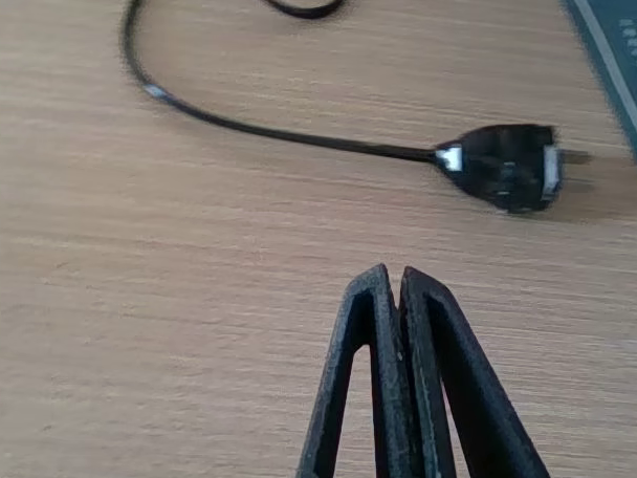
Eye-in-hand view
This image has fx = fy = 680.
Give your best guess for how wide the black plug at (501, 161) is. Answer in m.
I'd say 0.038 m.
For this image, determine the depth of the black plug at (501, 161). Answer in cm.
About 24.0 cm from the camera.
